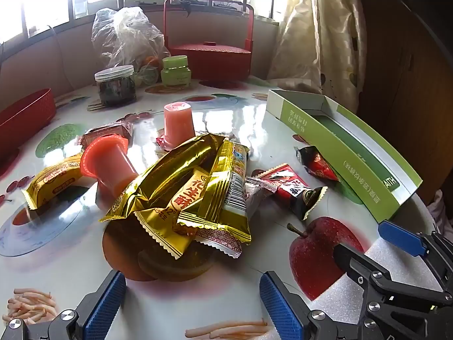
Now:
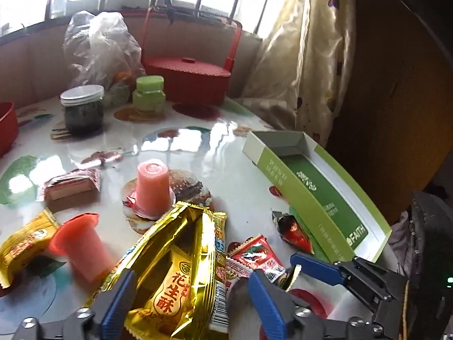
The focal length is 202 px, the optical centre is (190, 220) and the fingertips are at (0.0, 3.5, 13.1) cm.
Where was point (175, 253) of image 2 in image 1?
[197, 170]
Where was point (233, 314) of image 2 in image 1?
[256, 230]
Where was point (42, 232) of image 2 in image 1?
[75, 163]
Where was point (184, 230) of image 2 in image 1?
[206, 154]
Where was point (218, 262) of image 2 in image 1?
[236, 163]
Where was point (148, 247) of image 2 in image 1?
[170, 160]
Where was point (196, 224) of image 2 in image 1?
[218, 150]
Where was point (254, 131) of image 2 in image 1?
[273, 90]
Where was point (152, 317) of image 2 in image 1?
[169, 213]
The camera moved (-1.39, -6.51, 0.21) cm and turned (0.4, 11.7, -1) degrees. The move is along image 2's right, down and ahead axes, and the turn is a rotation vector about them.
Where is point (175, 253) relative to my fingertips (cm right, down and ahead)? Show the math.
Match in image 1: (197, 170)
Lens distortion: small
Corrected for the turn = (197, 170) rotated by (-0.4, -11.7, 1) degrees = (156, 171)
Parallax in y = 171 - 253 = -82 px
Pixels from centre = 171 - 220 = -49 px
Depth = (focal length * move down - pixels from centre * move ahead) / parallax = (202 * (-6.51) - (-49) * 0.21) / (-82) = (-1315.02 - (-10.29)) / (-82) = -1304.73 / (-82) = 15.9 cm
Right of the camera = (x - centre x) * depth / focal length = (175 - 190) * 15.9 / 202 = -1.2 cm
Down from the camera = (y - centre y) * depth / focal length = (253 - 220) * 15.9 / 202 = 2.6 cm
Offset = (right, down, depth) - fingertips = (-1.2, 2.6, 15.9) - (0.0, 3.5, 13.1) = (-1.2, -0.9, 2.8) cm
Between the fingers? no
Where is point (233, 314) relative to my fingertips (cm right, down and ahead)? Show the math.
Match in image 1: (256, 230)
Lens distortion: too large to triangulate
Depth by eye ≈ 14.5 cm
Right of the camera ≈ 3.3 cm
Down from the camera ≈ 7.5 cm
Offset = (right, down, depth) - fingertips = (3.3, 7.5, 14.5) - (0.0, 3.5, 13.1) = (3.3, 4.0, 1.4) cm
Between the fingers? no
